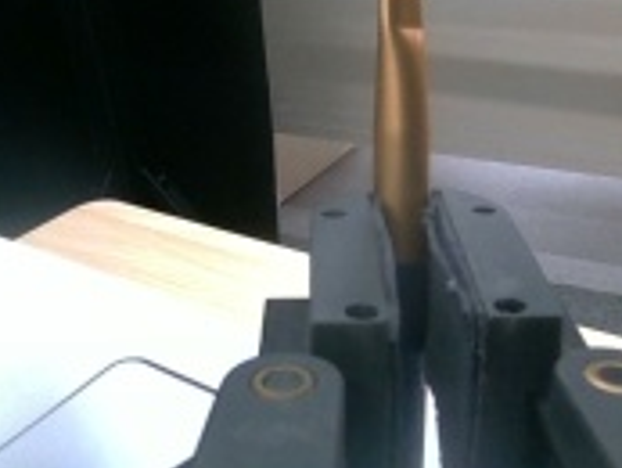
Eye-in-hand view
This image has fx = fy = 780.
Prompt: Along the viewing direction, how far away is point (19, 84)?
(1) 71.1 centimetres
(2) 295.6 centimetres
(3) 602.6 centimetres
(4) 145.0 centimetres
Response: 4

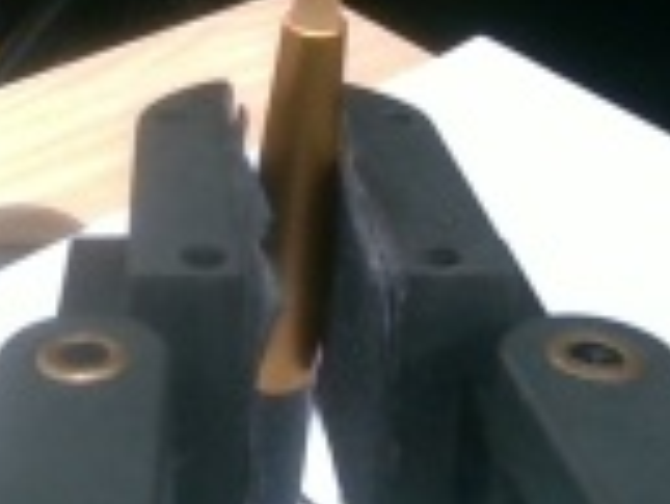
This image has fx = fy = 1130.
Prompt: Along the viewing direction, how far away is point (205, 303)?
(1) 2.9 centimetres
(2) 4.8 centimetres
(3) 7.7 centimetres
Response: 3

